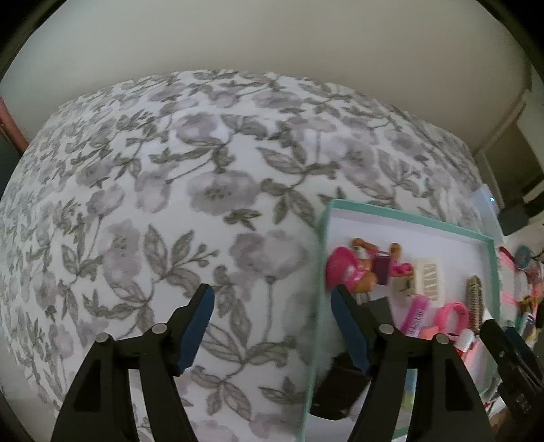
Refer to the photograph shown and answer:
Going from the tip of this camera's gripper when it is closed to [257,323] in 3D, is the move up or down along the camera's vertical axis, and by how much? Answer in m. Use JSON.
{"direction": "down", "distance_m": 0.039}

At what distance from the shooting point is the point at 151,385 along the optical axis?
0.142 ft

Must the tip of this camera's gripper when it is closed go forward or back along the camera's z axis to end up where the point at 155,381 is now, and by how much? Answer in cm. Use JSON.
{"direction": "back", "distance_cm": 8.5}

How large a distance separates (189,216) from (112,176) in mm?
140

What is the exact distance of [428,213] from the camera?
21.3 cm

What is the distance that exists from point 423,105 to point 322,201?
378mm

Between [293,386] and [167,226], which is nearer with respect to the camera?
[293,386]

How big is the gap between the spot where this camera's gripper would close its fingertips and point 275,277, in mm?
47

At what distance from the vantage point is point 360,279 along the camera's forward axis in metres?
0.14

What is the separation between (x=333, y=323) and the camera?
16.2cm

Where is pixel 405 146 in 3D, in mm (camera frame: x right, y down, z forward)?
(207, -135, 253)

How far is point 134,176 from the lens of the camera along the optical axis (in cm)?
20.7

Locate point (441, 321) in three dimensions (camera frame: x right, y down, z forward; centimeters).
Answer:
(17.7, 9.1, 14.9)

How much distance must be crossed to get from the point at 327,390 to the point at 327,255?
0.380 feet

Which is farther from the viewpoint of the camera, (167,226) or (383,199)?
(383,199)

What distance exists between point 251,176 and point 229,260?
0.09 m

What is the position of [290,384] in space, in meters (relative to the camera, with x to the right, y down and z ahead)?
(0.016, 0.128, 0.143)

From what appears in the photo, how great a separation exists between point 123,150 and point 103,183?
0.05 m

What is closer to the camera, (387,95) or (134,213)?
(134,213)

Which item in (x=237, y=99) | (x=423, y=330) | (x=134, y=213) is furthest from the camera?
(x=237, y=99)

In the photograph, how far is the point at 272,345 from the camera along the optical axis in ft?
0.51

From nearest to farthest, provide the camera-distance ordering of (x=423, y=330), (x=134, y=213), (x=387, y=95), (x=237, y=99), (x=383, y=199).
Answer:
(x=423, y=330)
(x=134, y=213)
(x=383, y=199)
(x=237, y=99)
(x=387, y=95)

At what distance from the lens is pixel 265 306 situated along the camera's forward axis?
0.17 meters

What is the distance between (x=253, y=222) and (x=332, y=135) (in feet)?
0.47

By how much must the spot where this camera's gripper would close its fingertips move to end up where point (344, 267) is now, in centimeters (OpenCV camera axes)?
(5.2, -1.1, 1.0)

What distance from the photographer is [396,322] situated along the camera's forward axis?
16.2 cm

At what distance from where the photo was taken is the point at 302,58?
289mm
